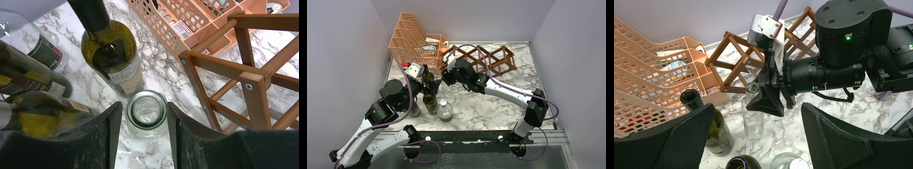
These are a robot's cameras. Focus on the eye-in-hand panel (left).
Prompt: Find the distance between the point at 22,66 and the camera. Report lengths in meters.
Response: 0.238 meters

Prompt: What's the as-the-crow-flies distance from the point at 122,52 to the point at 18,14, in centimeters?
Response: 24.2 centimeters

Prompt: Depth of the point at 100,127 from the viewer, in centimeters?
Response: 8.6 centimeters

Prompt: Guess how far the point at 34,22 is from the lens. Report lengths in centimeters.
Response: 44.2 centimeters

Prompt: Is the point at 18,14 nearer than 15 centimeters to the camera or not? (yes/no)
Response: no

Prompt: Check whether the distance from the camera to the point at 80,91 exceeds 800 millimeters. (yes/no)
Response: no

